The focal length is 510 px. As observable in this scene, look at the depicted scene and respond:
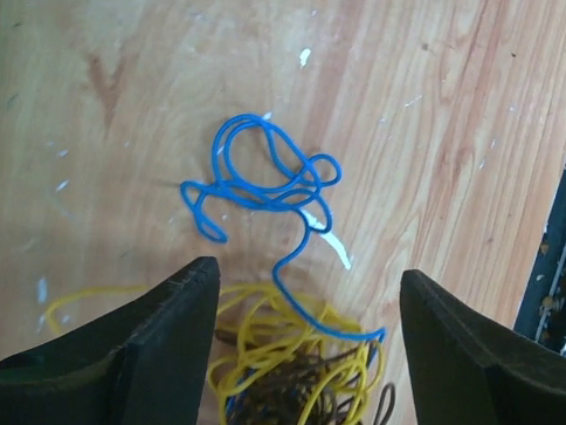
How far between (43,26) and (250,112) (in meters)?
0.072

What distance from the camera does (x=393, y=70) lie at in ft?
0.649

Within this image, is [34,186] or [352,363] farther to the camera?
[352,363]

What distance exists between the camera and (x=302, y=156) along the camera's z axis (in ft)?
0.640

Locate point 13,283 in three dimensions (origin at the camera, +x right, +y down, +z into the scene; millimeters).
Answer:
(-93, 25, 178)

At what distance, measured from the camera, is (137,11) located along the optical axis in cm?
16.9

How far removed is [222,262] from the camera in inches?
7.74

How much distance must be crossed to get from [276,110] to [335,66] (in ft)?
0.093

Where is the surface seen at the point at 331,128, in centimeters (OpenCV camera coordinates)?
(1.9, -3.3, 19.6)

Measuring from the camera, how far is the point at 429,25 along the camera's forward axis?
19.8cm

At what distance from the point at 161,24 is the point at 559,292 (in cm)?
23.4

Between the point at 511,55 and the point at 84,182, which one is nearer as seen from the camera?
the point at 84,182

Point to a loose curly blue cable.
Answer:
[268,178]

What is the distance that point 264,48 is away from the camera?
18.3 centimetres

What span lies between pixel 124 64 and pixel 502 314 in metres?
0.201

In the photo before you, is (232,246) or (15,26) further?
(232,246)

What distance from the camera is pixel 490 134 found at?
216 millimetres

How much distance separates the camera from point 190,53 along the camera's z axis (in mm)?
176
